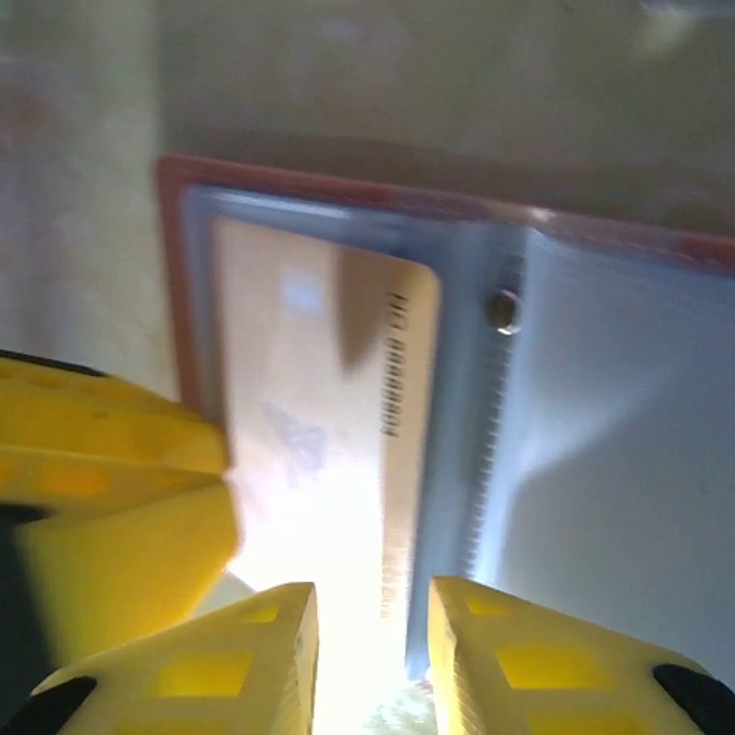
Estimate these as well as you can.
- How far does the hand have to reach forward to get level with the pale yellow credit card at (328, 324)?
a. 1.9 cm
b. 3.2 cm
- b.
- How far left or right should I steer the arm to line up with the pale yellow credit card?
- Left 0.8 cm
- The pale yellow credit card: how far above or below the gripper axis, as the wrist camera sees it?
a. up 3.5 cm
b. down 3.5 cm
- a.
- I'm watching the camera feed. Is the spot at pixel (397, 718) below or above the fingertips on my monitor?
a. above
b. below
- b.
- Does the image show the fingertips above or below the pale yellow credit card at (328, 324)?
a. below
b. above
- a.
